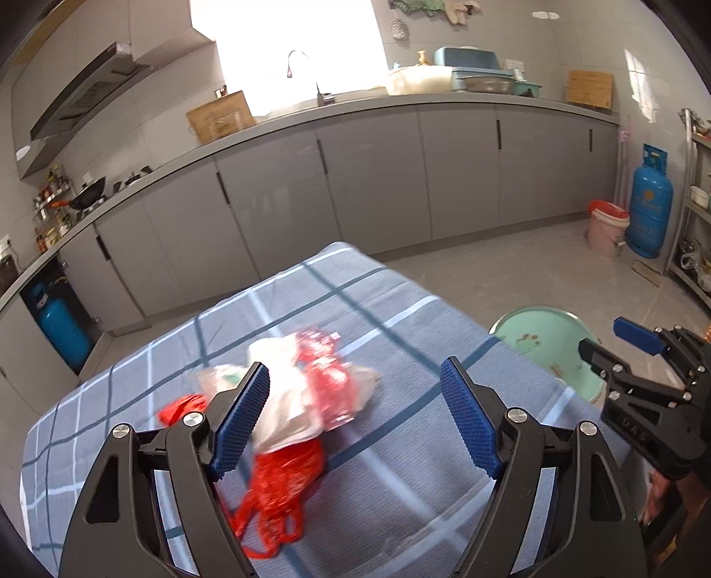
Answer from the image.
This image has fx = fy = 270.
Query: Tell me the depth offset from the spot at <190, 437> to the spot at <207, 175>. In inches, please. Roughly is fine.
Result: roughly 35 in
Query: Can you tell how far the spot at <309, 88> is from the camera (inches)? Roughly is fine.
Result: roughly 47 in
Query: Please estimate how far the spot at <309, 88> lies from the spot at <276, 182>. In inches, please. Roughly is fine.
Result: roughly 27 in
Query: From this vantage point, how far off is the spot at <276, 182> (inches)? Roughly is fine.
Result: roughly 40 in
Query: Quick one: the spot at <268, 76> or the spot at <349, 137>, which is farther out from the camera?
Result: the spot at <268, 76>
Query: i need the depth for the spot at <379, 185>
In inches, please. Roughly is fine.
Result: roughly 43 in
Query: What's the 3D distance the spot at <349, 137> to the spot at <379, 185> (inches)? Roughly is fine.
Result: roughly 10 in
Query: Estimate, in the real 3D scene, the distance from the spot at <207, 175> to the spot at <268, 76>. In inches, please. Roughly is fine.
Result: roughly 31 in
